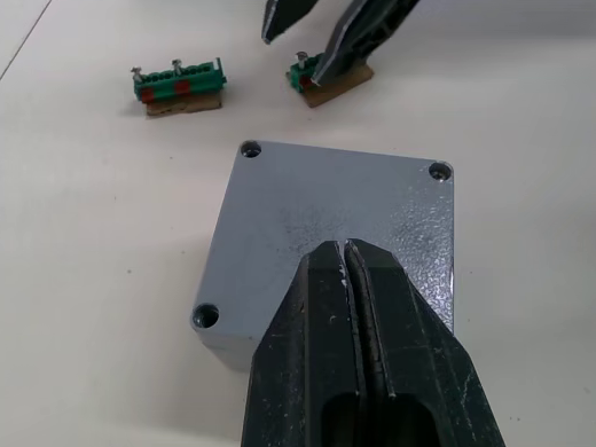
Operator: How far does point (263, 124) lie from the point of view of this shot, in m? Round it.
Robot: Roughly 0.24 meters.
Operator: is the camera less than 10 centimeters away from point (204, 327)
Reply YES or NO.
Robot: NO.
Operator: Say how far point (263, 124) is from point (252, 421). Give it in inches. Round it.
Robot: Roughly 8 inches.
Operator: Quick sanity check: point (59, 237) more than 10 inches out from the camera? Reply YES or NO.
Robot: NO.
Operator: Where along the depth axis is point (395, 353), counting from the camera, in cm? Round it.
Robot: Roughly 6 centimeters.
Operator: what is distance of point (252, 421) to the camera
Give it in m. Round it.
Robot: Roughly 0.06 meters.
